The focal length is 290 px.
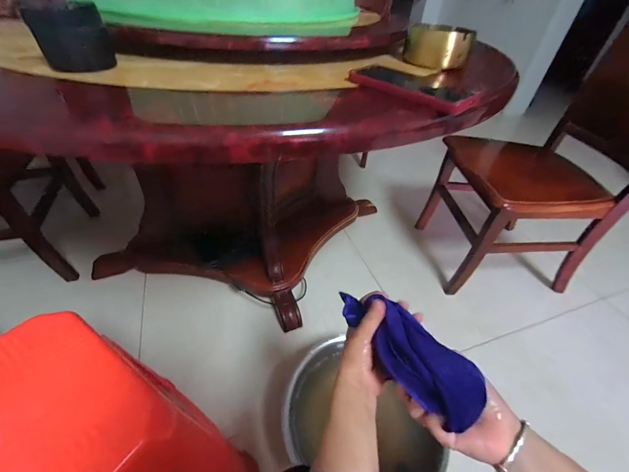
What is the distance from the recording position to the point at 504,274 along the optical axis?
43.77 inches

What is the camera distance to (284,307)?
0.91 m

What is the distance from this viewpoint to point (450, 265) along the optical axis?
1.08 metres

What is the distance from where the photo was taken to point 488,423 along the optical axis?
30.8 cm

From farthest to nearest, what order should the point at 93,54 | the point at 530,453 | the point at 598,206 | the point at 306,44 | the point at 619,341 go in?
the point at 619,341, the point at 598,206, the point at 306,44, the point at 93,54, the point at 530,453

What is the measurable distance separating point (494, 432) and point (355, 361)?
156 millimetres

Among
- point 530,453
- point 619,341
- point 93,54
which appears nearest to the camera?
point 530,453

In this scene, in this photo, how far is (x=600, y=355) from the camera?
957mm

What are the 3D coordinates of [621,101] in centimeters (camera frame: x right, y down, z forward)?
(81.0, -35.6, 77.1)

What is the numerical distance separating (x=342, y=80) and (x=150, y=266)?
88.0 cm

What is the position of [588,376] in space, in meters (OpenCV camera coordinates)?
(0.940, 0.481, 1.002)

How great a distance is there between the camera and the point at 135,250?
0.97 m

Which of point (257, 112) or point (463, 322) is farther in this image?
point (463, 322)

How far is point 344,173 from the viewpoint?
1546 millimetres

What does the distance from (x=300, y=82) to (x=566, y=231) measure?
108.4 cm

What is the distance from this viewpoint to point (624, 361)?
0.95 m

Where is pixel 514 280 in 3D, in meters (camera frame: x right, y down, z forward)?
(0.751, 0.169, 1.098)

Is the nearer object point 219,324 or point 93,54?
point 93,54

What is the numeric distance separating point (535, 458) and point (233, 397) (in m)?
0.82

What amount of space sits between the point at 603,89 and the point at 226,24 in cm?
100.9

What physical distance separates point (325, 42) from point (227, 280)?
770 mm

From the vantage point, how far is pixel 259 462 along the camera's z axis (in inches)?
25.99

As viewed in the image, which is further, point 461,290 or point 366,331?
point 461,290
